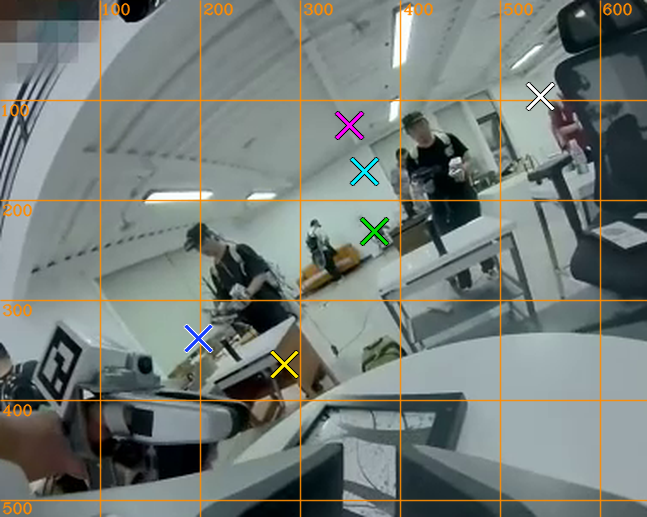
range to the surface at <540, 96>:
4.02 m.
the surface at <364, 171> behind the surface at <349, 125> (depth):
1.21 m.
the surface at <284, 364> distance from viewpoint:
1.41 m.
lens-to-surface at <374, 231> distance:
5.76 m.
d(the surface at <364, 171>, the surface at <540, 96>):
4.15 m.
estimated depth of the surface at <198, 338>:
4.34 m.
